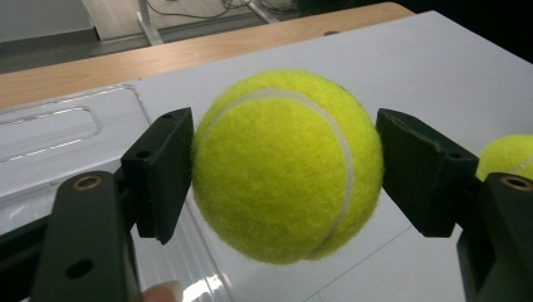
> gripper aperture needed for the tennis ball at [287, 159]? (in millimeters)
65
> Camera distance of the tennis ball at [287, 159]? (in millimeters)
79
